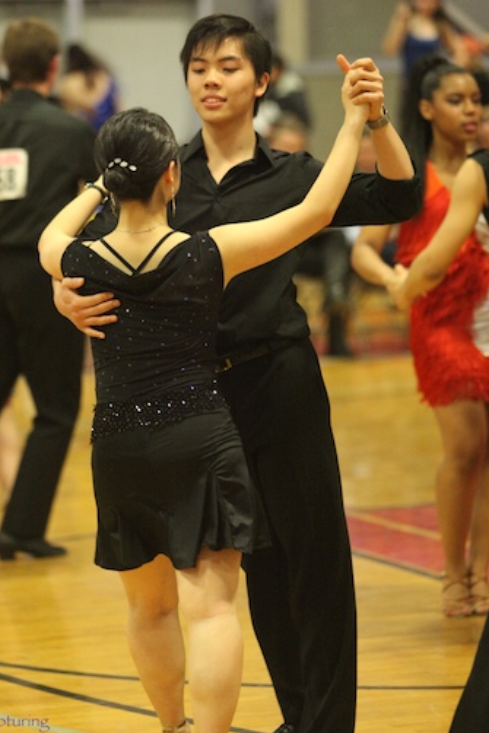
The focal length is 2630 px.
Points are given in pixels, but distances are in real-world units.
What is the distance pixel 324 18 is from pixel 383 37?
64 centimetres

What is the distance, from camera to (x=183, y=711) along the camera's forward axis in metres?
6.10

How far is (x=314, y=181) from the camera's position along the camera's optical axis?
6.14 meters

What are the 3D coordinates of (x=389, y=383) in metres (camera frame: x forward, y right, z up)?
(17.40, 0.96, -0.11)

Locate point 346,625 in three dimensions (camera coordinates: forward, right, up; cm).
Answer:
(629, 24, -62)

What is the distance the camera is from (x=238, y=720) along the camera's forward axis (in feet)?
23.2

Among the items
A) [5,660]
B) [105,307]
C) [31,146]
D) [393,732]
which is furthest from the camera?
[31,146]

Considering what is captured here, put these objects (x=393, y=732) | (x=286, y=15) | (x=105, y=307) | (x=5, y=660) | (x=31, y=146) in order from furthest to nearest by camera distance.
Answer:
(x=286, y=15), (x=31, y=146), (x=5, y=660), (x=393, y=732), (x=105, y=307)

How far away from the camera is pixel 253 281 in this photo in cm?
614

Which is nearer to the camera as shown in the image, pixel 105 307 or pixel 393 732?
pixel 105 307

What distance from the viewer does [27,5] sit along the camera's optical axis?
26051mm

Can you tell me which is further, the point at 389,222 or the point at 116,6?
the point at 116,6

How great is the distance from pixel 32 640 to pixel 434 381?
61.3 inches

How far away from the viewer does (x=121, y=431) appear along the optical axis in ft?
18.5

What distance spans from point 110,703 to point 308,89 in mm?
19051

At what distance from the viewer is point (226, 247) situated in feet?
18.4

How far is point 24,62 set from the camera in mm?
10407

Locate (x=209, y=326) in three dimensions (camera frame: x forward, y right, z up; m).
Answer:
(5.70, -0.08, 0.09)

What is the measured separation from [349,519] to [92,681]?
12.7ft

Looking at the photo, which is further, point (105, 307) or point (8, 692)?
point (8, 692)

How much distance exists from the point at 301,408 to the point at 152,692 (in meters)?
0.76

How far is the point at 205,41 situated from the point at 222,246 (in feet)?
2.43

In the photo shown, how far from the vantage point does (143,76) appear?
26.7 meters
